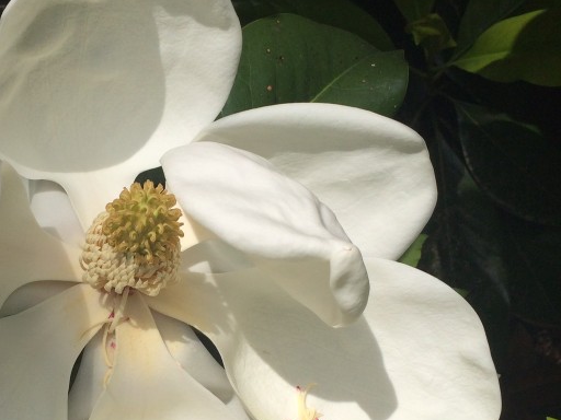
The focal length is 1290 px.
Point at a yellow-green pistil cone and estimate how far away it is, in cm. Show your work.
Position in the image: (135, 242)
Opposite edges: (106, 291), (164, 188)
Size in the image = √((164 - 106)² + (291 - 188)²) = 118 px
Actual size ≈ 3.4 cm
Distance = focal length × actual size / size in the image = 1290 × 3.4 / 118 = 37.2 cm
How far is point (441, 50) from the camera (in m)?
0.524
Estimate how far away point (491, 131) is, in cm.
52.0
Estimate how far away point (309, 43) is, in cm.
41.6
